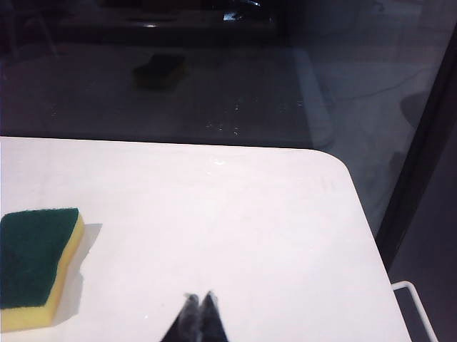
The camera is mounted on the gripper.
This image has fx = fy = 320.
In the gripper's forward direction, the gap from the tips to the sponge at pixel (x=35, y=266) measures 11.8 centimetres.
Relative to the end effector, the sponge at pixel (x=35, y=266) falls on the left.
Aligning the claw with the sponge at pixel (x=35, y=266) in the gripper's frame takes 15.3 centimetres to the left and 12.2 centimetres down.
